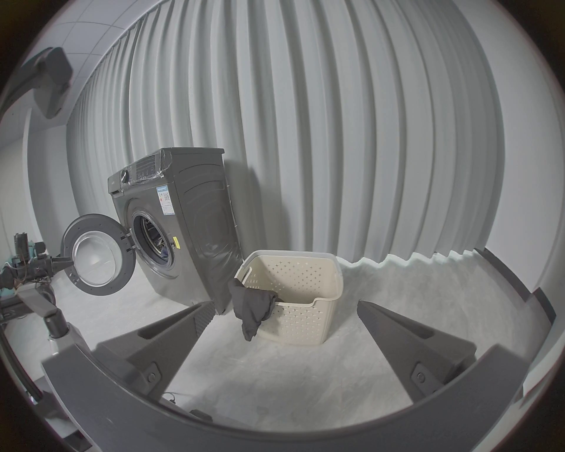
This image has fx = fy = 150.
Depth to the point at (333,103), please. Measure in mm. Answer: 673 mm
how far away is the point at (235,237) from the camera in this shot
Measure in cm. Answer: 93 cm
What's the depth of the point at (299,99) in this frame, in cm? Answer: 69 cm
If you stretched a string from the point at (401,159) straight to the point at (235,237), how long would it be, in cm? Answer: 112 cm
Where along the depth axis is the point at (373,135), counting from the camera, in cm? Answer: 72 cm
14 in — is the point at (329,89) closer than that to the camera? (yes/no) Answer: No
